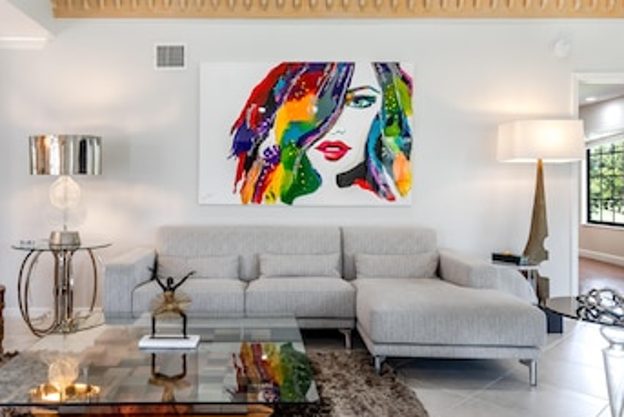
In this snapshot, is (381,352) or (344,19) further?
(344,19)

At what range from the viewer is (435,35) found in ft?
13.9

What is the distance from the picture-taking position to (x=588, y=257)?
839cm

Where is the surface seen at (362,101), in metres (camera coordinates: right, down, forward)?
(0.40, -0.91, 4.16)

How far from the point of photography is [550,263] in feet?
14.6

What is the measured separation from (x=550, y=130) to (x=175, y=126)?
291 cm

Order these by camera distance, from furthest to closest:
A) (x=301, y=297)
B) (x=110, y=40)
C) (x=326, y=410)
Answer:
(x=110, y=40)
(x=301, y=297)
(x=326, y=410)

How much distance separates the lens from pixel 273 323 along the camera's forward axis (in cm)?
282

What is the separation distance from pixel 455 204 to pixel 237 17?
2.43 meters

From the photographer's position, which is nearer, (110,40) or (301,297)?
(301,297)

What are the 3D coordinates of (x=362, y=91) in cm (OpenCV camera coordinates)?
(40, -99, 416)

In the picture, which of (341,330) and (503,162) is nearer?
(341,330)

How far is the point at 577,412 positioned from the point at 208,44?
355 cm

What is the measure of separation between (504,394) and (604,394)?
523 millimetres

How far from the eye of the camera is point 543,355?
346 cm

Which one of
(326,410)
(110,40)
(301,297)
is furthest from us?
(110,40)

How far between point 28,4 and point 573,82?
14.6ft

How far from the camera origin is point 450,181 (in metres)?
4.32

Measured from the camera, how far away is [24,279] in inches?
160

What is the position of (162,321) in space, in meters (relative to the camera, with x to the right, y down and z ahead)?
(-0.84, 0.62, 2.69)

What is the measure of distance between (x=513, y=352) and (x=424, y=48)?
2.55m

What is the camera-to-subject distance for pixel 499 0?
416cm

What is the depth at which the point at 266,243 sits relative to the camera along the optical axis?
12.8ft
